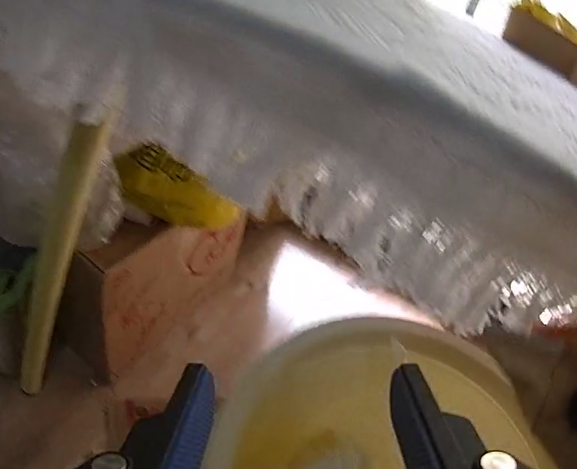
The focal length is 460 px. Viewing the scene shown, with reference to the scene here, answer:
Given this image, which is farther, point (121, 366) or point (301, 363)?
point (121, 366)

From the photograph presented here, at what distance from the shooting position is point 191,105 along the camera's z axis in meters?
0.276

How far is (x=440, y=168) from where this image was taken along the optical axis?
231 millimetres

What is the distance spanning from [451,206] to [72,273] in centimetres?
57.9

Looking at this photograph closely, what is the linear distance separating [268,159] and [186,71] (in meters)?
0.075

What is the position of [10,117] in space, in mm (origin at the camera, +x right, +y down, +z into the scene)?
(-355, -153, 504)

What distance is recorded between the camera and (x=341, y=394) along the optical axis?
28.9 centimetres

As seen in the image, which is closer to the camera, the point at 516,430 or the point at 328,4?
the point at 516,430

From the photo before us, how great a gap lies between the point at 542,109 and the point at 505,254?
13.6 centimetres

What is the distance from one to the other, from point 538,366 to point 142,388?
2.580ft

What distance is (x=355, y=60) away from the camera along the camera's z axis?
0.229m

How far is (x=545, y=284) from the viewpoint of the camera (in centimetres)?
23.8

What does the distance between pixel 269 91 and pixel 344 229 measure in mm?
91

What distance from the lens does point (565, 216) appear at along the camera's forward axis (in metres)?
0.214

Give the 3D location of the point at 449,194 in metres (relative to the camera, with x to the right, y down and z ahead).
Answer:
(0.085, -0.022, 0.235)

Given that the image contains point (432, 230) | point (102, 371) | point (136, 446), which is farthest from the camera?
point (102, 371)

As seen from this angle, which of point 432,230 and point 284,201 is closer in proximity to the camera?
point 432,230

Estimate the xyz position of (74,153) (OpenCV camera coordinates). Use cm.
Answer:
(-22.8, -8.8, 45.2)

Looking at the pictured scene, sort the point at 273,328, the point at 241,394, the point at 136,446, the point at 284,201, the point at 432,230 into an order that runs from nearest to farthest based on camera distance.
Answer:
the point at 136,446 → the point at 241,394 → the point at 432,230 → the point at 284,201 → the point at 273,328

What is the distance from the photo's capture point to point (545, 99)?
1.107 ft

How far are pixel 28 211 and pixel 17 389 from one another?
36.9 centimetres

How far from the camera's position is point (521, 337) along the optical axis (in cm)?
16.7

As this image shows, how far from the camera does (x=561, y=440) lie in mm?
151
